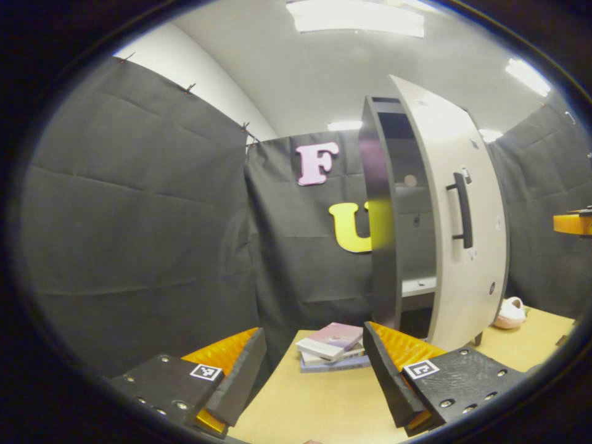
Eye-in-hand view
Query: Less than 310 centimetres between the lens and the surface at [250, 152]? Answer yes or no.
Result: yes
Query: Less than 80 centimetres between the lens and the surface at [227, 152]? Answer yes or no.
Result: no
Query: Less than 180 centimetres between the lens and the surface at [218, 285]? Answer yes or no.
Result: yes
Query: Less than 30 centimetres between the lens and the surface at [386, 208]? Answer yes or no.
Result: no
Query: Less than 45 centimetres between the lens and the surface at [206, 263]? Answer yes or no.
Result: no
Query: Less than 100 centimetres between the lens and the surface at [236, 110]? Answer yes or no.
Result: no
